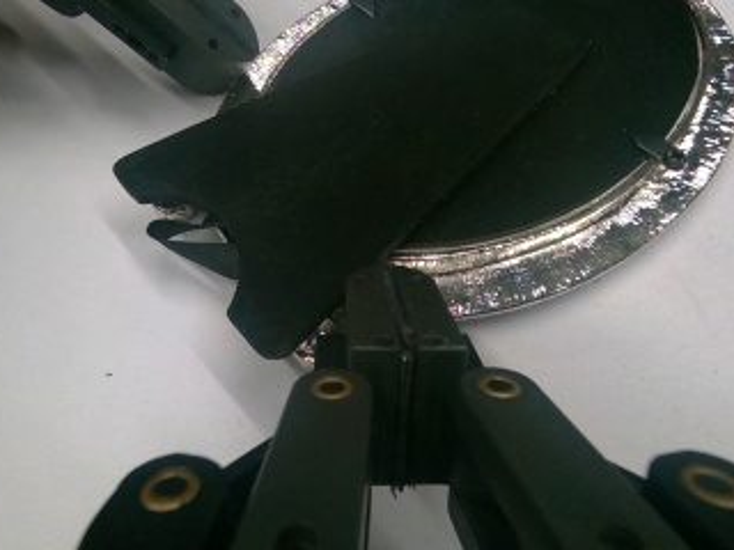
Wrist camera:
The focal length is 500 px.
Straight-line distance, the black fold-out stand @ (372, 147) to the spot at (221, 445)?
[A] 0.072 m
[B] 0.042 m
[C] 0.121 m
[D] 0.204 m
[A] 0.072 m
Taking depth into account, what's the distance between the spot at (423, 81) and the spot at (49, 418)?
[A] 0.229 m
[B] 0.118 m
[B] 0.118 m
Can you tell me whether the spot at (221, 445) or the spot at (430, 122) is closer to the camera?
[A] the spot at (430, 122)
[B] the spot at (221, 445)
[B] the spot at (221, 445)
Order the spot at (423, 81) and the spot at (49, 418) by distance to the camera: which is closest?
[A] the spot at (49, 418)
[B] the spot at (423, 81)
[A] the spot at (49, 418)
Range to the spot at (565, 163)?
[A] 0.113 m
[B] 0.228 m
[A] 0.113 m
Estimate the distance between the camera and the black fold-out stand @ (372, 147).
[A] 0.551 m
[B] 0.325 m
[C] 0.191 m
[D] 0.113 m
[D] 0.113 m
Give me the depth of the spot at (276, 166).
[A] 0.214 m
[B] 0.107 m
[B] 0.107 m
